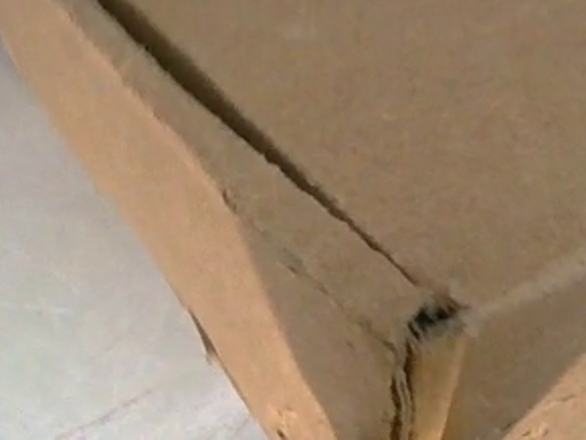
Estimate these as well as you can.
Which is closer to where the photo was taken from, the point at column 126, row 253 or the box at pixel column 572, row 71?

The box at pixel column 572, row 71.

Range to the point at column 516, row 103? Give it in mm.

About 99 mm.

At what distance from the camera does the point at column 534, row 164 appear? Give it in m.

About 0.090 m.

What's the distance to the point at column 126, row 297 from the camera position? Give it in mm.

About 225 mm.

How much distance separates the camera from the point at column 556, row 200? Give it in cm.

About 8.5 cm.

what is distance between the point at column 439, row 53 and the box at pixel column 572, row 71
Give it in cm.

About 1.9 cm.

